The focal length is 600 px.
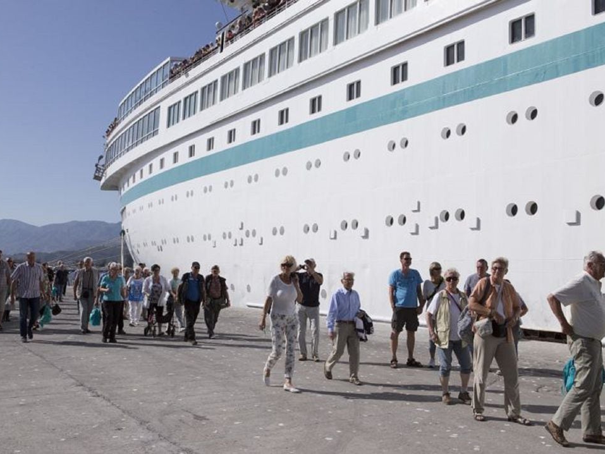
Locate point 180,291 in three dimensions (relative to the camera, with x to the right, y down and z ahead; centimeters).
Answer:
(-245, 129, 1210)

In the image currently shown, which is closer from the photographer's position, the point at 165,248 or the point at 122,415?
the point at 122,415

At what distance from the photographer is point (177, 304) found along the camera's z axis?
45.2 feet

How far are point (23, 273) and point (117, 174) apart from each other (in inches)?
976

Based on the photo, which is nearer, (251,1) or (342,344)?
(342,344)

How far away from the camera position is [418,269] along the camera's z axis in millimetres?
13213

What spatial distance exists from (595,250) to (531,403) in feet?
14.1

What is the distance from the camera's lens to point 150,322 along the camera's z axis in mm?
13087

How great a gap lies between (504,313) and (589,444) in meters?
1.40

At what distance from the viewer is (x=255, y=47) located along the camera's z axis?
20361 millimetres

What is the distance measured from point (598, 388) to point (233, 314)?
14078 millimetres

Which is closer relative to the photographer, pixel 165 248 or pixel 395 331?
pixel 395 331

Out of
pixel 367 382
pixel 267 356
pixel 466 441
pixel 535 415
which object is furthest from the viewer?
pixel 267 356

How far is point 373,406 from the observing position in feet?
21.3

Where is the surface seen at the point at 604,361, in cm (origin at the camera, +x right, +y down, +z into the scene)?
(467, 209, 920)

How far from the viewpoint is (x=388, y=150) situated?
1453cm

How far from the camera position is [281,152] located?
18.4m

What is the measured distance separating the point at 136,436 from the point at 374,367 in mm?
4777

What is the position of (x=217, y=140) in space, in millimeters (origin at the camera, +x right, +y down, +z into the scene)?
(-3122, -3182, 22155)

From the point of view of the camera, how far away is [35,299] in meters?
11.5

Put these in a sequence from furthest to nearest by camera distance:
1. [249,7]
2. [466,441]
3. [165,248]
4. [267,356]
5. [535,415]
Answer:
[249,7] > [165,248] > [267,356] > [535,415] > [466,441]

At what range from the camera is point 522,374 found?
8552 millimetres

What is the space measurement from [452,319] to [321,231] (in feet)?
31.0
